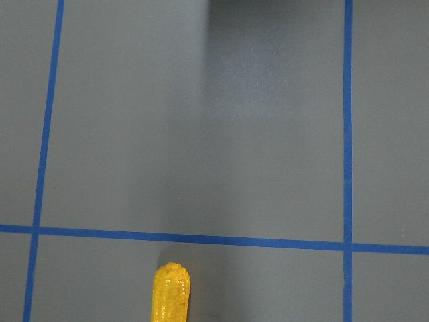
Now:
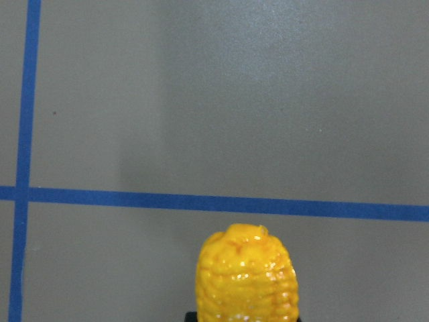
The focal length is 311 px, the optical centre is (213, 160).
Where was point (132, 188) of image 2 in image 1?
[92, 227]
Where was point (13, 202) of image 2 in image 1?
[30, 234]
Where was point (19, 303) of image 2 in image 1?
[30, 289]
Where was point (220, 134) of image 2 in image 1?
[137, 200]
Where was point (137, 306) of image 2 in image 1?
[93, 290]
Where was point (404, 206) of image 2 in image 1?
[227, 237]
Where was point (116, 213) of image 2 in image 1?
[84, 240]
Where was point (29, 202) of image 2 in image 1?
[40, 235]
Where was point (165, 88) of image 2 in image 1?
[111, 175]
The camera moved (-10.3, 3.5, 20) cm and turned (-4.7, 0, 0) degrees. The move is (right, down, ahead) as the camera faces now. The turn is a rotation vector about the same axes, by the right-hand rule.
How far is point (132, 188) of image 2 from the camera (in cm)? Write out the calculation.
Same point in image 1: (92, 227)
Lens distortion: small
Without the rotation = (92, 227) rotated by (4.7, 0, 0) degrees = (94, 201)
Disparity in x = 94 - 132 = -38 px
Pixels from centre = 94 - 213 = -119 px
Depth = (focal length * move right - pixels from centre * move ahead) / disparity = (311 * (-10.3) - (-119) * 20) / (-38) = (-3203.3 - (-2380)) / (-38) = -823.3 / (-38) = 21.7 cm
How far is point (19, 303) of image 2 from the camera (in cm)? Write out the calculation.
Same point in image 1: (30, 289)
Lens distortion: small
Without the rotation = (30, 289) rotated by (4.7, 0, 0) degrees = (35, 260)
Disparity in y = 260 - 303 = -43 px
Pixels from centre = 260 - 160 = 100 px
Depth = (focal length * move down - pixels from centre * move ahead) / disparity = (311 * 3.5 - 100 * 20) / (-43) = (1088.5 - 2000) / (-43) = -911.5 / (-43) = 21.2 cm
